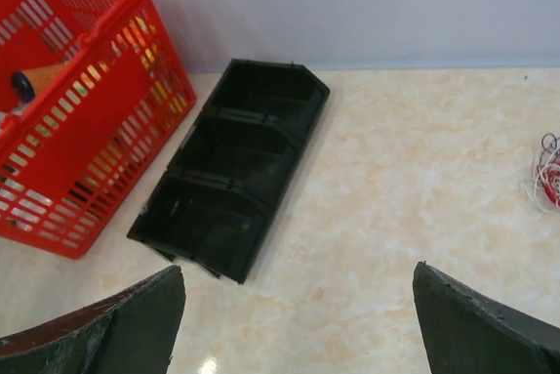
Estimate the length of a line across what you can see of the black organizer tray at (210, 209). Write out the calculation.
Physical size ≈ 18.4 cm
Edge pixels: (186, 137), (286, 188)
Apparent size = √((286 − 186)² + (188 − 137)²) = 112 px
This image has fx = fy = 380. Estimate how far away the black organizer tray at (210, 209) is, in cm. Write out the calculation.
Depth = focal length × physical size / apparent size = 380 × 18.4 / 112 = 62.4 cm
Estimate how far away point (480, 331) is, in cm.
9.4
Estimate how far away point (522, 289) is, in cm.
46.9
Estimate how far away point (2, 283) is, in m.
0.67
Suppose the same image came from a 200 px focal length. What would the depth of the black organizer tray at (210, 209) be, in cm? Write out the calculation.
Depth = focal length × physical size / apparent size = 200 × 18.4 / 112 = 32.9 cm
